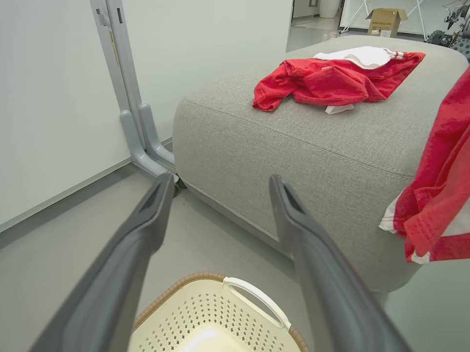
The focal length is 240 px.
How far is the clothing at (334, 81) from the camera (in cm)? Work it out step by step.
True size ≈ 26.8 cm
Opposite edges: (255, 87), (407, 76)
Size in the image = √((407 - 255)² + (87 - 76)²) = 152 px
Distance from the camera = focal length × true size / size in the image = 240 × 26.8 / 152 = 42.3 cm
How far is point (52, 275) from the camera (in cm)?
57.5
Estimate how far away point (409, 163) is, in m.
0.327
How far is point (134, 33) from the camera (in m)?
0.664
